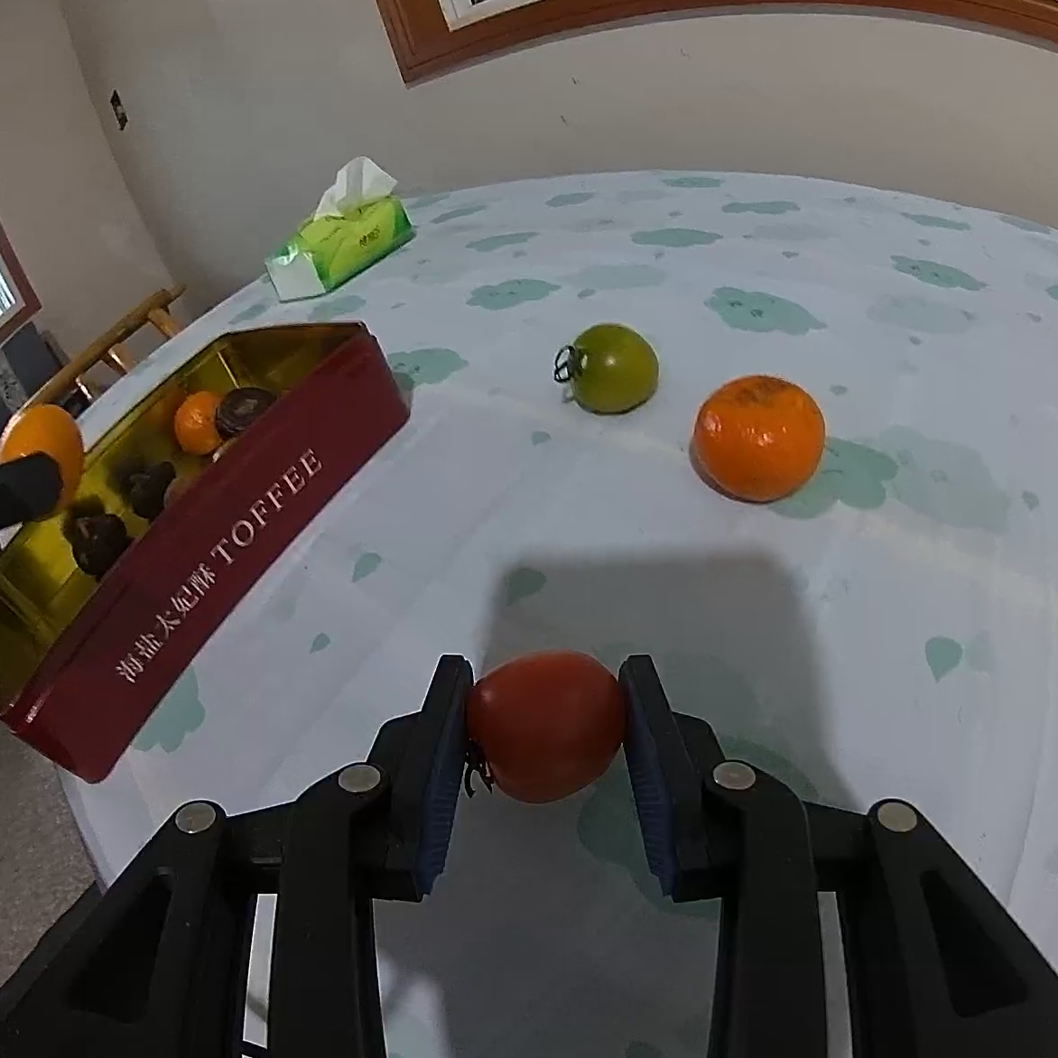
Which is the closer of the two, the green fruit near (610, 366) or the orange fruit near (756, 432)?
the orange fruit
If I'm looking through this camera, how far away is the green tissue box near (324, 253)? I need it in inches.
about 17.6 in
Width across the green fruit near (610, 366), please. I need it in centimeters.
about 3.6 cm
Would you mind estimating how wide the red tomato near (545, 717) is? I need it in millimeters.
about 30 mm
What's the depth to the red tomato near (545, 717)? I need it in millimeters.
about 102 mm
